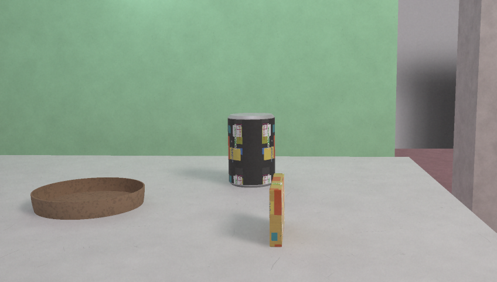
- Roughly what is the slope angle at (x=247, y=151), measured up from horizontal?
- 90°.
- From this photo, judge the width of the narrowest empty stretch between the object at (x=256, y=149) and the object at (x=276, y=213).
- 181 millimetres.
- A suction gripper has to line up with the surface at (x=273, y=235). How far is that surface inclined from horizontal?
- 90°.
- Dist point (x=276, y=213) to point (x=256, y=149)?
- 267 millimetres.
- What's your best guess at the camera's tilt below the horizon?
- 8°.
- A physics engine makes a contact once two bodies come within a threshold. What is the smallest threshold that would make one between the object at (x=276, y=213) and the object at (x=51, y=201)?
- 190 millimetres.
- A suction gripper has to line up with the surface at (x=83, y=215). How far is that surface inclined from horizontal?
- 80°.
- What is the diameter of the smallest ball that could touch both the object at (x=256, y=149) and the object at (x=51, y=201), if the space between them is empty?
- 142 millimetres.
